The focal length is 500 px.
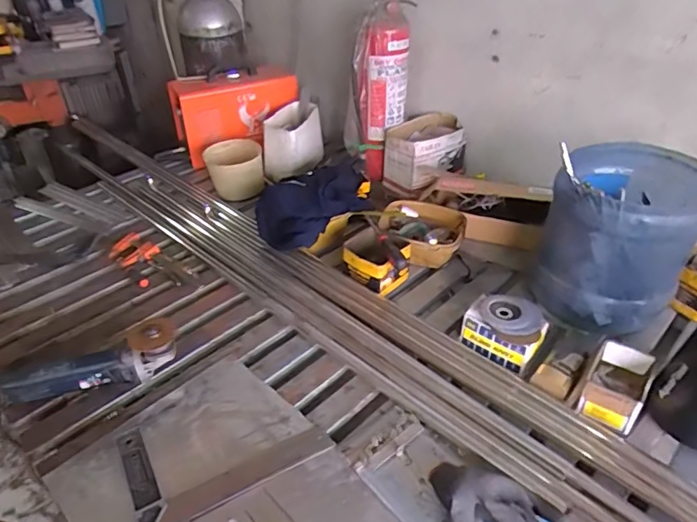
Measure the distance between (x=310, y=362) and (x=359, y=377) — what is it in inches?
3.78

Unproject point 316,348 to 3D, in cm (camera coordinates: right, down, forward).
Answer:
(-6.0, 16.5, 95.2)

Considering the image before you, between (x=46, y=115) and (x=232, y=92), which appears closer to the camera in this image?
(x=232, y=92)

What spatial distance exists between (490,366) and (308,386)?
328mm

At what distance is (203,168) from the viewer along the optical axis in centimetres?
148.2

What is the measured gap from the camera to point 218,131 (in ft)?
4.96

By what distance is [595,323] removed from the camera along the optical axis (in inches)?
37.44

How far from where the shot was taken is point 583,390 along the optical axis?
31.75 inches

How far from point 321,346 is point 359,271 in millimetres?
192

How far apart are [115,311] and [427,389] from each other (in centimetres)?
65.6

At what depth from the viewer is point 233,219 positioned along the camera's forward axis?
1.27 m

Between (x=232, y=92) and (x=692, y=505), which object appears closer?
(x=692, y=505)

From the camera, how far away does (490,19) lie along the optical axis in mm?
1217

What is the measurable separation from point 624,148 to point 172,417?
36.69 inches

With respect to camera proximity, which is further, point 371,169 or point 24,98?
point 24,98

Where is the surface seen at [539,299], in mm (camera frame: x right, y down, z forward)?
(396, 80, 1062)

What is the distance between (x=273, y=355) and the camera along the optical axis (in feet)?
3.08

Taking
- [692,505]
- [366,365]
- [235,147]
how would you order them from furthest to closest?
1. [235,147]
2. [366,365]
3. [692,505]

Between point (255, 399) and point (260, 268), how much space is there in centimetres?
34.9

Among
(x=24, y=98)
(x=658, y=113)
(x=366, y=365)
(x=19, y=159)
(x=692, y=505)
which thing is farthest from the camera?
(x=19, y=159)

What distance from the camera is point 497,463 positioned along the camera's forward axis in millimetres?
756

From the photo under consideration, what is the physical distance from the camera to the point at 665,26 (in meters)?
0.99

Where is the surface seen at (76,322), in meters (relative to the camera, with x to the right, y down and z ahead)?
(-0.556, 0.125, 1.011)
